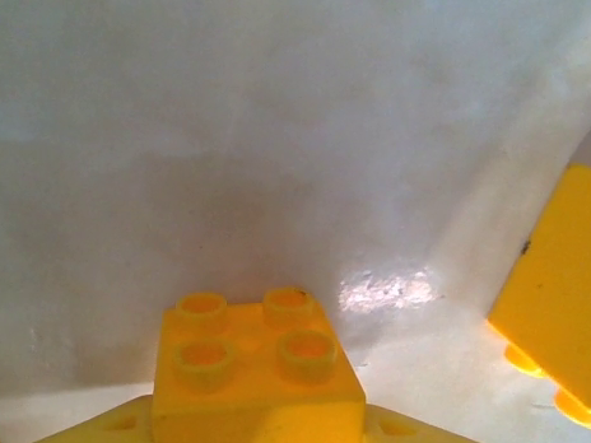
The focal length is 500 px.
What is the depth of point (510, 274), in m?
0.108
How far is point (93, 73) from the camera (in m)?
0.082
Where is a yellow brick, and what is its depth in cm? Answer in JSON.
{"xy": [259, 400], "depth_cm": 7.2}
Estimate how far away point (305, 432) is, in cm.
7.3
